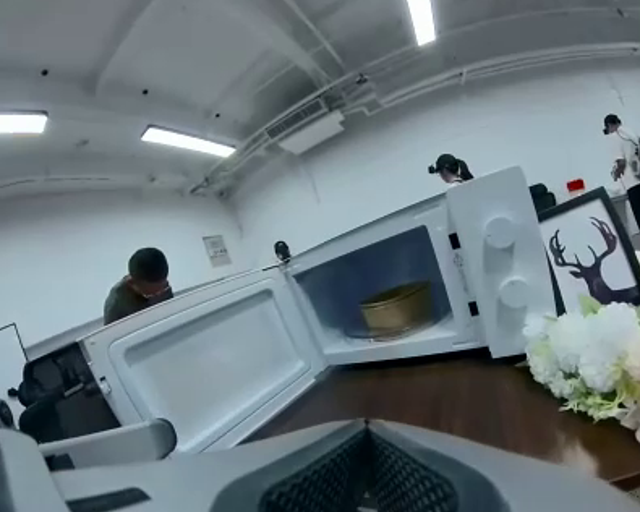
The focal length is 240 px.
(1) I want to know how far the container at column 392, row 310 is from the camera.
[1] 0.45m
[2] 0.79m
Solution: [1]
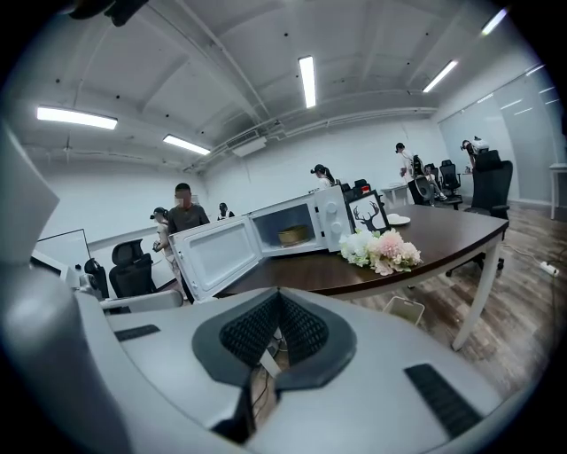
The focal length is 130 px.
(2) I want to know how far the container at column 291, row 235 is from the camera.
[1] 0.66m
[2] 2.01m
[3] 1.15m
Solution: [1]
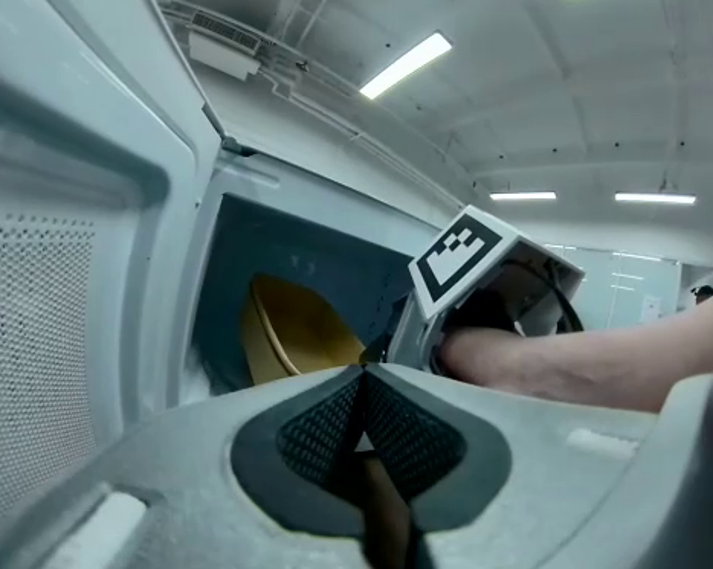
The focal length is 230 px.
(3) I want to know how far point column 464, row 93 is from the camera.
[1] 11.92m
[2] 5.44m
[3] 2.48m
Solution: [3]
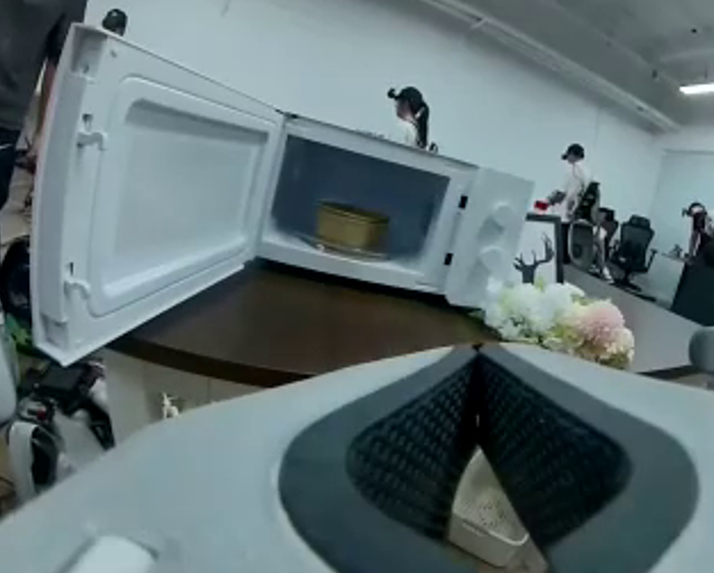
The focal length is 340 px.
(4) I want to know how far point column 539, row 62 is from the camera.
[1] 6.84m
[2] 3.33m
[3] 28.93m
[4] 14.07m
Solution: [2]
